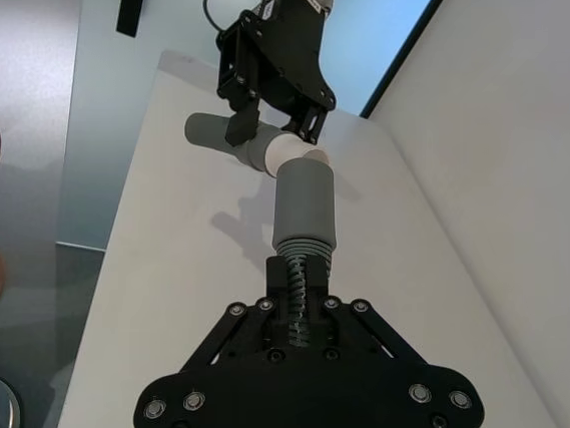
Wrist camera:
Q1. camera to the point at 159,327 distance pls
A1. Maybe 10.6 inches.

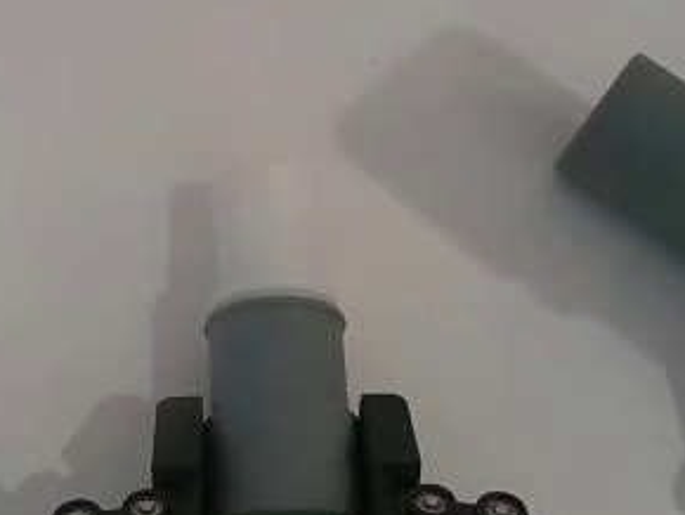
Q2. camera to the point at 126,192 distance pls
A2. Maybe 7.1 inches.

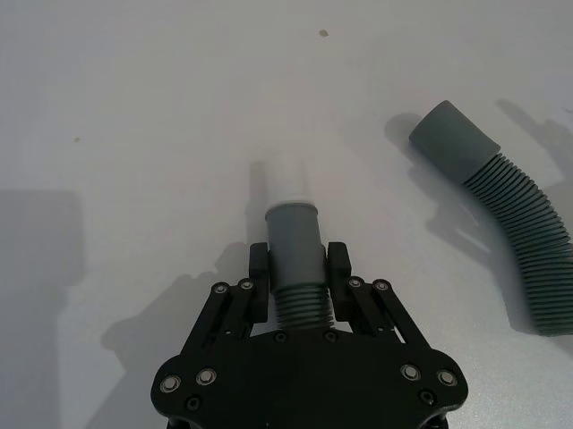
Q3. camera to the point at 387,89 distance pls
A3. Maybe 8.8 inches.

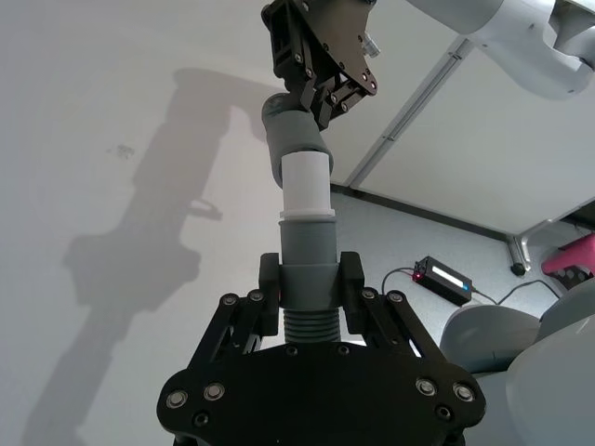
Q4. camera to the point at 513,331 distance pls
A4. Maybe 15.9 inches.

